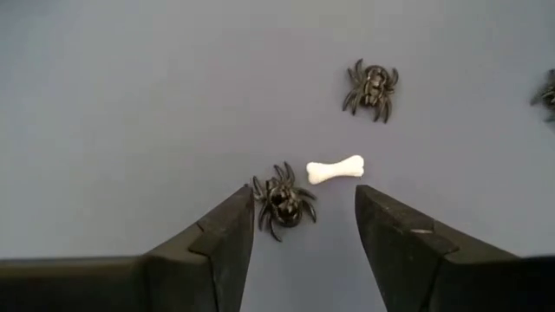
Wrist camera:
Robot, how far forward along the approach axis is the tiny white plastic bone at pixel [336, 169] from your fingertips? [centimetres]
1.8
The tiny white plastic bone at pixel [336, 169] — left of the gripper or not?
no
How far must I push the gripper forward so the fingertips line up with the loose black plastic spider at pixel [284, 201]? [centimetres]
1.1
